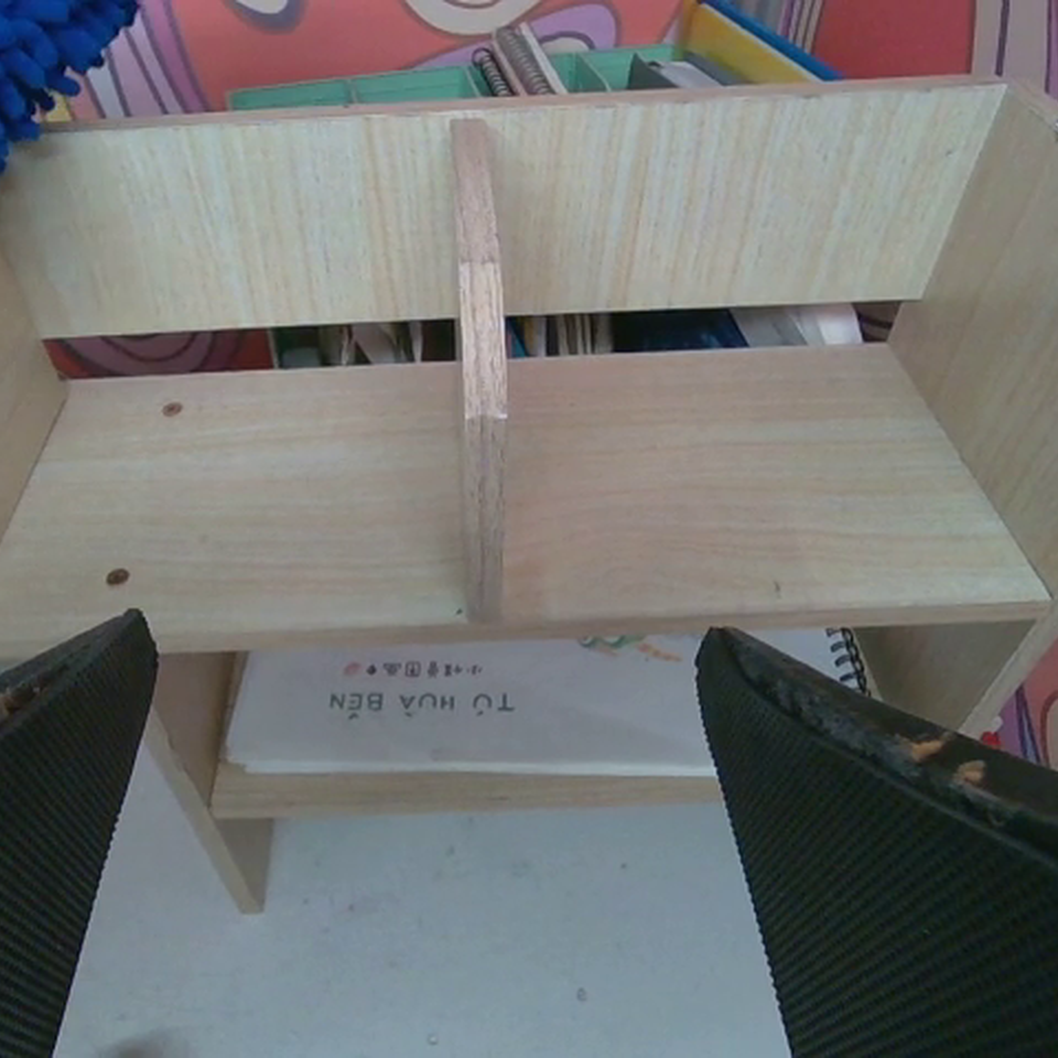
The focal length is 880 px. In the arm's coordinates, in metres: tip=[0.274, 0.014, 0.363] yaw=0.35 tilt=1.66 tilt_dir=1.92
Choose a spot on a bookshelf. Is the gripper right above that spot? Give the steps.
Bookshelf: at (929, 490)
Where the gripper would land: (452, 905)
Gap right in the image ≈ 0.176 m
Gap up in the image ≈ 0.147 m
Image right, in the arm's axes = (cos(yaw), sin(yaw)) = (cos(0.35), sin(0.35)) = (0.939, 0.343)
Image up, in the arm's axes = (-sin(yaw), cos(yaw)) = (-0.343, 0.939)
Move = gap right * image right + gap up * image up = 0.176 * (0.939, 0.343) + 0.147 * (-0.343, 0.939) = (0.115, 0.198) m
New position = tip + move = (0.274, 0.014) + (0.115, 0.198) = (0.389, 0.212) m
Length of the move = sqrt(0.115^2 + 0.198^2) = 0.229 m
Lined up (within 0.02 m)? 0.229 >= 0.02, so no
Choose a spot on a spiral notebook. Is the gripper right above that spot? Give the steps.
Spiral notebook: at (560, 706)
Where the gripper would land: (452, 905)
Gap right in the image ≈ 0.045 m
Gap up in the image ≈ 0.131 m
Image right, in the arm's axes = (cos(yaw), sin(yaw)) = (cos(0.35), sin(0.35)) = (0.939, 0.343)
Image up, in the arm's axes = (-sin(yaw), cos(yaw)) = (-0.343, 0.939)
Move = gap right * image right + gap up * image up = 0.045 * (0.939, 0.343) + 0.131 * (-0.343, 0.939) = (-0.003, 0.138) m
New position = tip + move = (0.274, 0.014) + (-0.003, 0.138) = (0.271, 0.152) m
Length of the move = sqrt((-0.003)^2 + 0.138^2) = 0.138 m
Lined up (within 0.02 m)? 0.138 >= 0.02, so no
